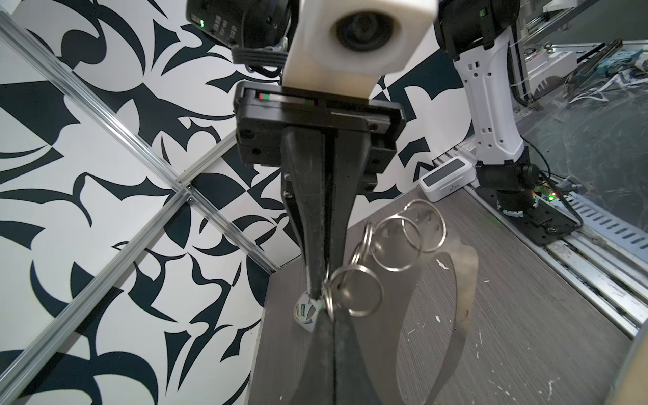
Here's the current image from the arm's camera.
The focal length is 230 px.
> Quick one: the point at <79, 352> or the point at <578, 386>, which is farther out from the camera? Answer in JSON.
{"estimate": "point at <79, 352>"}
> How far away from the viewer does the point at <106, 364> sit? Use centimetres. Answer in JSON.
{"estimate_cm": 41.2}
> is the point at <285, 18> further away than 8 centimetres from cam
Answer in JSON.
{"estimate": true}
> What distance separates the point at <484, 201> from the camera? Use centimetres. Answer in JSON.
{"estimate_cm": 55.4}
> Compute the depth of the point at <150, 136> in camera coordinates. Use centimetres. Answer in JSON.
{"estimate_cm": 66.8}
> Tell me the distance from the viewpoint to the point at <401, 190>. Use centimetres. Answer in JSON.
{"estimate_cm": 81.4}
> Could you work out the distance between the point at <106, 364> and the point at <285, 18>? Use centimetres. Answer in JSON.
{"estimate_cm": 61.0}
> Say how far the point at <79, 352> is from the point at <401, 190>. Use centimetres. Answer in JSON.
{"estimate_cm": 84.8}
